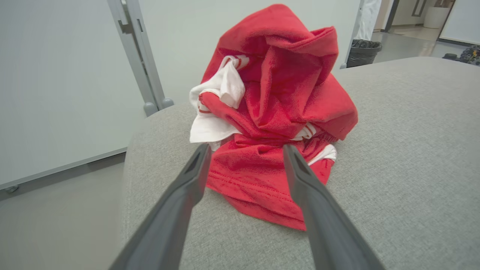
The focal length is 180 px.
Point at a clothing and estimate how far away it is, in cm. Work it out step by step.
Pixel: (273, 113)
Edge pixels: (227, 200), (311, 31)
Size in the image = √((311 - 227)² + (200 - 31)²) = 189 px
Actual size ≈ 16.4 cm
Depth = focal length · actual size / size in the image = 180 · 16.4 / 189 = 15.6 cm
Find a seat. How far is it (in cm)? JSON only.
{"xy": [393, 150], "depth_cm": 22.9}
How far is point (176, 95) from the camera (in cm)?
69.7
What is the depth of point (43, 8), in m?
0.431
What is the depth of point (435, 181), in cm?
19.3
